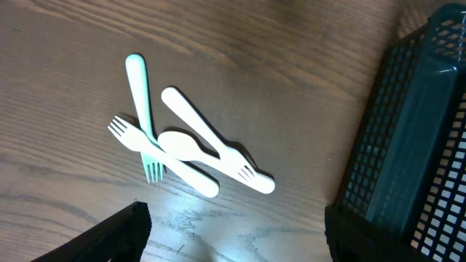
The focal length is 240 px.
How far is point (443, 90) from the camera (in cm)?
30.5
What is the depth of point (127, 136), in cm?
28.7
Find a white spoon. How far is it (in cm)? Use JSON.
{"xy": [177, 143], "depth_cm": 29.6}
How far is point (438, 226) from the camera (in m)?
0.27
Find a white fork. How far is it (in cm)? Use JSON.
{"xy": [132, 137], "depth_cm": 28.7}
